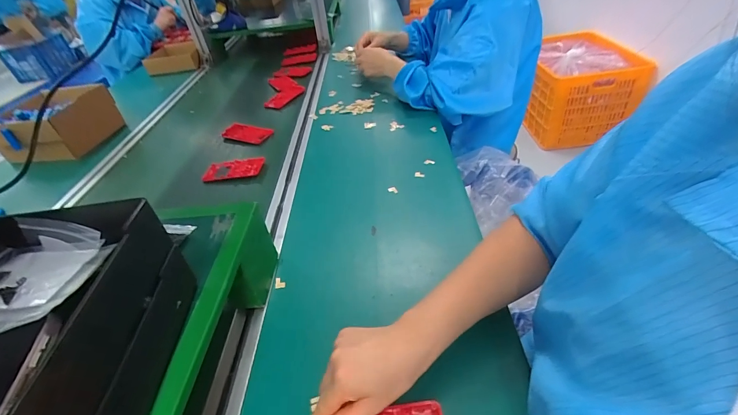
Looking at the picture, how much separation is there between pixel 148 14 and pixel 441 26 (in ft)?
4.556

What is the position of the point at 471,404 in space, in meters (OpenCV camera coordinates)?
(0.101, 0.194, 0.346)

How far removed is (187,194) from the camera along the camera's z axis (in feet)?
2.974

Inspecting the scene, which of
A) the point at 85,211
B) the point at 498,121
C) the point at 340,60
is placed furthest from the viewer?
the point at 340,60

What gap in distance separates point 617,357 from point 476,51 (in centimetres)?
69.9

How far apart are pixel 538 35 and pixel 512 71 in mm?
112

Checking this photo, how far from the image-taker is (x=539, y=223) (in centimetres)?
35.6

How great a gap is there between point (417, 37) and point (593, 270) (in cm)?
101.8

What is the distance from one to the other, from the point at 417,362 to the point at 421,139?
58.6cm

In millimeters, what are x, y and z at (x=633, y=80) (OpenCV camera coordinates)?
(1200, -579, 1592)

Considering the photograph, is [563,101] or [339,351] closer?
[339,351]

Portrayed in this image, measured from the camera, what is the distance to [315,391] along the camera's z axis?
2.938 feet

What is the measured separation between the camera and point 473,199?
89.0 centimetres

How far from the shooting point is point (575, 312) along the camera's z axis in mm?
257

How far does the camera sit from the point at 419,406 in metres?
0.342

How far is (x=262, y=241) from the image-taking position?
0.471 m

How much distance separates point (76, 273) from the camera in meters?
0.269

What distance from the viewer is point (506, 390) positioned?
1.133 feet

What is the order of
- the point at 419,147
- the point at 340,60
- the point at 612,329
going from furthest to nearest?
the point at 340,60
the point at 419,147
the point at 612,329

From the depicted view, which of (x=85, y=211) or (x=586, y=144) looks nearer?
(x=85, y=211)

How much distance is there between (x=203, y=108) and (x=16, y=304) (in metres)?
1.054

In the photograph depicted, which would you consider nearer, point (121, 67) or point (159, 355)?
point (159, 355)

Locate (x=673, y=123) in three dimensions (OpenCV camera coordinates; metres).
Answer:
(0.179, -0.049, 0.206)
